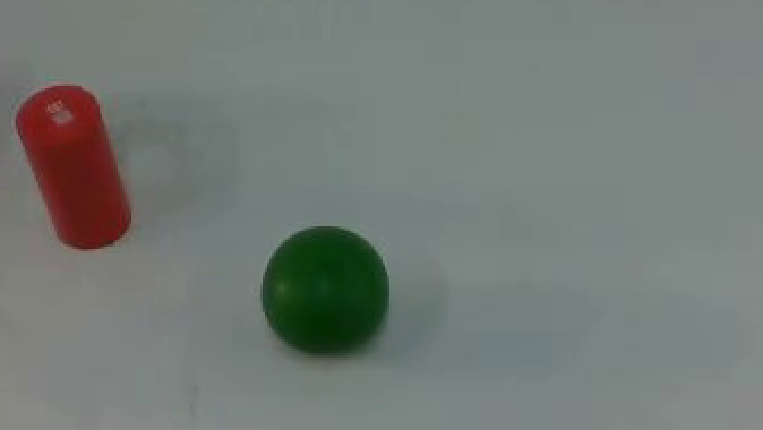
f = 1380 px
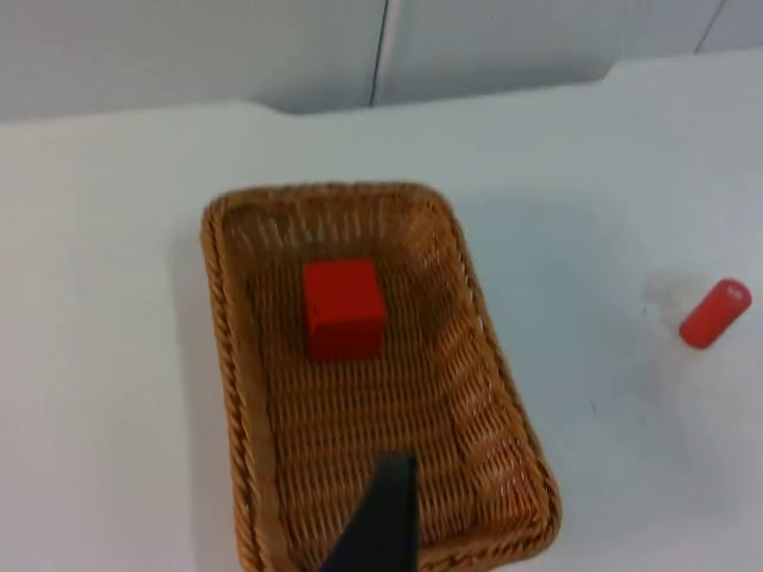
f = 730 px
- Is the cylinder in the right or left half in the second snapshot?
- Right.
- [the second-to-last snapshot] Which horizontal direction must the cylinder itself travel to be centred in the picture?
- Right.
